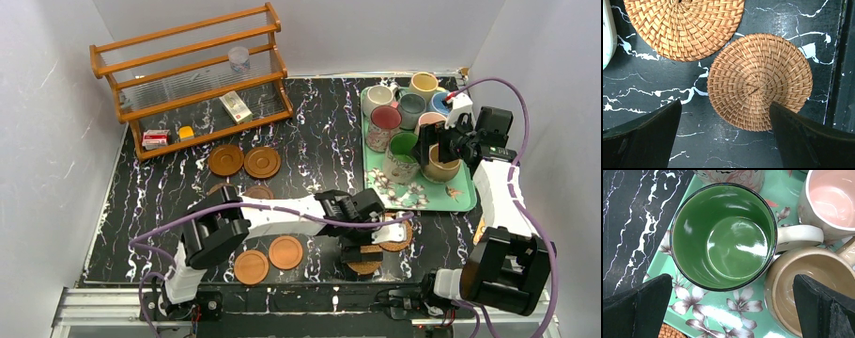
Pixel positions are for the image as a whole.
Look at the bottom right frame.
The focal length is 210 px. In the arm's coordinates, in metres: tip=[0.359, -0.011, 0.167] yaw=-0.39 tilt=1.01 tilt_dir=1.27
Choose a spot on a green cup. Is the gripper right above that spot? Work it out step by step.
Green cup: pixel (723, 236)
Going straight down, the gripper lands at: (748, 279)
Offset right in the image ≈ -0.034 m
Offset up in the image ≈ 0.059 m
Image right, in the arm's axes = (cos(yaw), sin(yaw)) = (cos(-0.39), sin(-0.39)) = (0.925, -0.380)
Image up, in the arm's axes = (-sin(yaw), cos(yaw)) = (0.380, 0.925)
Move = offset right × image right + offset up × image up = -0.034 × (0.925, -0.380) + 0.059 × (0.380, 0.925) = (-0.009, 0.067) m
Goal = tip + move = (0.359, -0.011) + (-0.009, 0.067) = (0.350, 0.056) m
Length of the move = √((-0.009)² + 0.067²) = 0.068 m
Lined up (within 0.02 m)? 0.068 ≥ 0.02, so no
